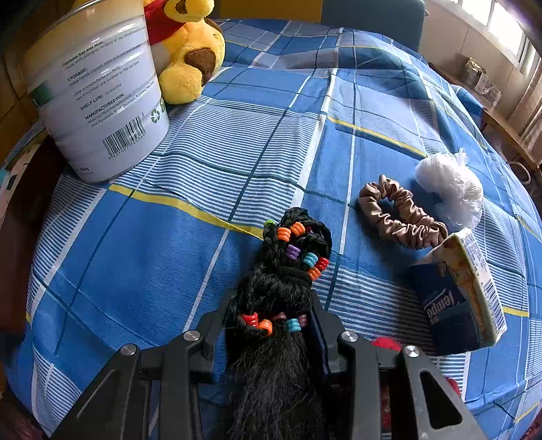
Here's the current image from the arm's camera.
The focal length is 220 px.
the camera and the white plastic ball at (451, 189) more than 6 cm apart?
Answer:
yes
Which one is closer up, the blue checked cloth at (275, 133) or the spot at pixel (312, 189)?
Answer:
It's the spot at pixel (312, 189).
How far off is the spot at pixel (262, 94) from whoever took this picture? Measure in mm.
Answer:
The camera is 238 mm from the spot at pixel (262, 94).
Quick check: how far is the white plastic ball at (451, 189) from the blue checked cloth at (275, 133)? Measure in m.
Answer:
I'd say 0.172 m.
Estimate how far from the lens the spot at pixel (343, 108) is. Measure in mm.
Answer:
Maybe 229 mm.
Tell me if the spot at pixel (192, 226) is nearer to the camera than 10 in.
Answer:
yes
